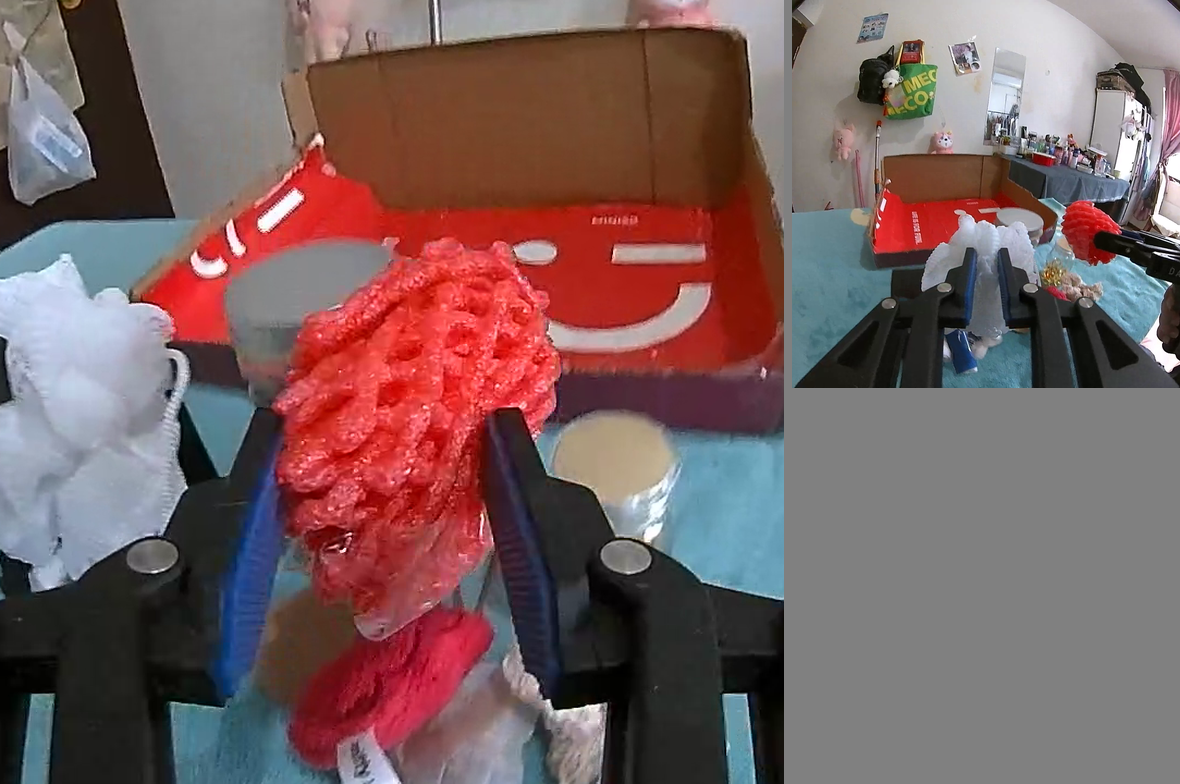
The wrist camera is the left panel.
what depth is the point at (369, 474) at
The point at (369, 474) sits about 10.5 centimeters away.
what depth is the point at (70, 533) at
The point at (70, 533) sits about 18.5 centimeters away.
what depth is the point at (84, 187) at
The point at (84, 187) sits about 155.7 centimeters away.
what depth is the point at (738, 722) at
The point at (738, 722) sits about 17.6 centimeters away.
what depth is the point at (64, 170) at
The point at (64, 170) sits about 132.6 centimeters away.
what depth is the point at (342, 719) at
The point at (342, 719) sits about 17.5 centimeters away.
